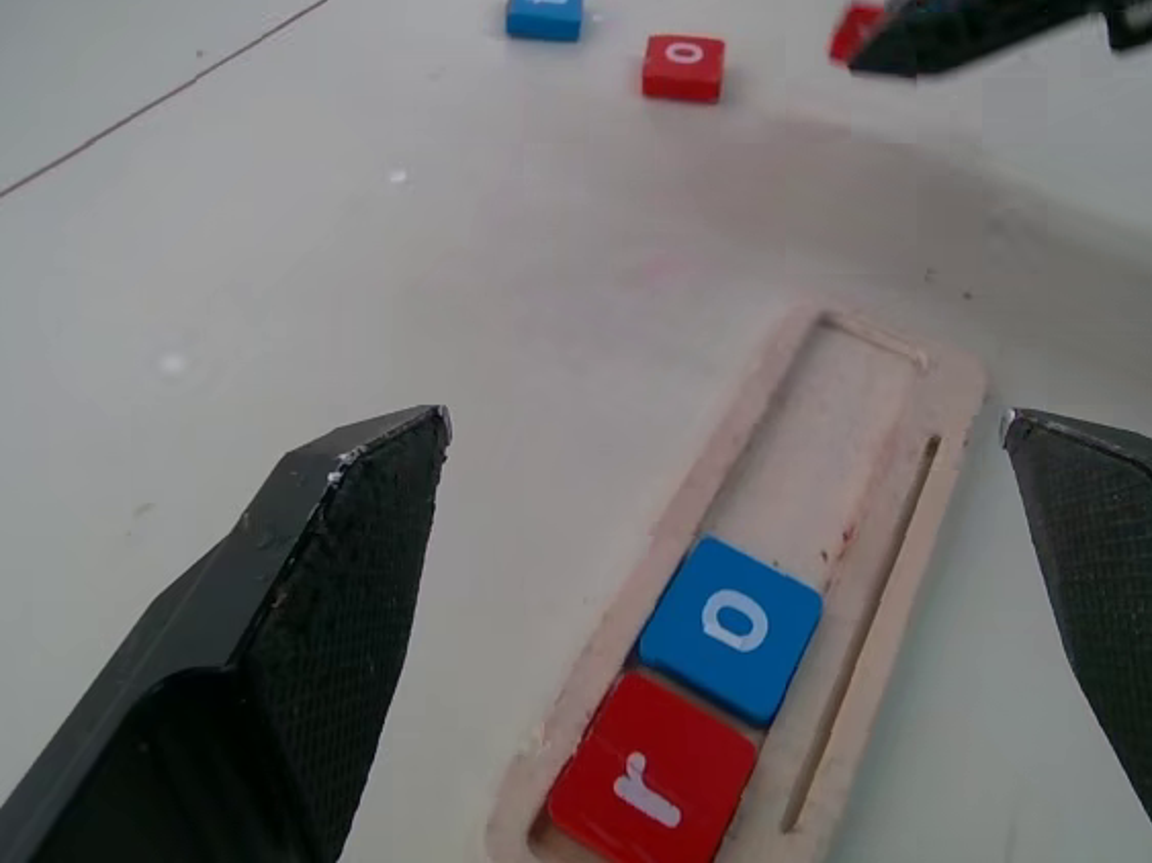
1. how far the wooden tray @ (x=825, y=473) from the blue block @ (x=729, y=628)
Approximately 5.3 cm
